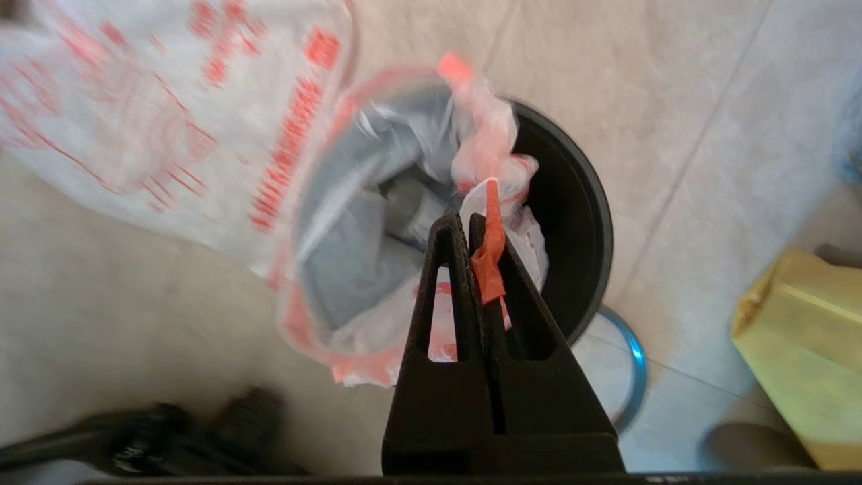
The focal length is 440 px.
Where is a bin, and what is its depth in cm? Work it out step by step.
Pixel: (573, 223)
Endpoints: (550, 120), (590, 322)
Size in pixels = √((590 - 550)² + (322 - 120)²) = 206 px
Physical size ≈ 16.6 cm
Depth = focal length × physical size / size in pixels = 440 × 16.6 / 206 = 35.5 cm
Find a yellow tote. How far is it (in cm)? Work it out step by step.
Pixel: (801, 358)
Endpoints: (796, 249), (796, 436)
Size in pixels = 436 - 249 = 187 px
Physical size ≈ 24.0 cm
Depth = focal length × physical size / size in pixels = 440 × 24.0 / 187 = 56.5 cm
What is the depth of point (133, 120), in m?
0.515
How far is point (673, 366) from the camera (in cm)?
63.6
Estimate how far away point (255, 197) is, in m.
0.586
